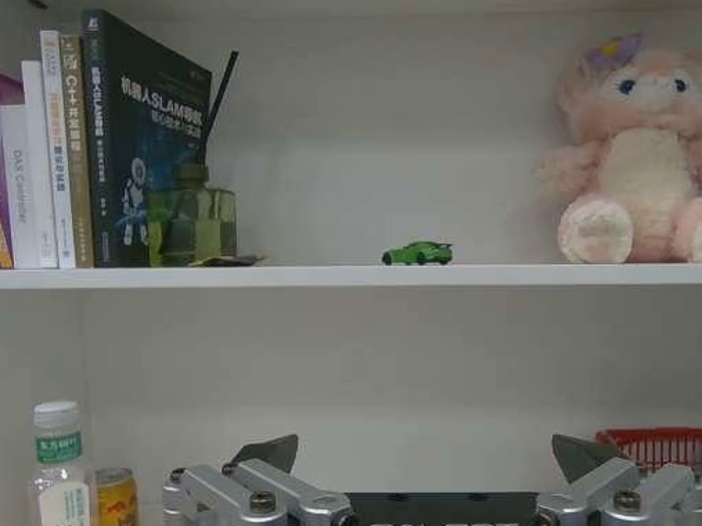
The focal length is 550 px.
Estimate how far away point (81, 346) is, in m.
0.76
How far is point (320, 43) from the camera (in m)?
0.71
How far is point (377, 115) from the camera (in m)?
0.72
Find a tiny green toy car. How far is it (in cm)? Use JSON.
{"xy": [417, 252], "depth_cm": 55.7}
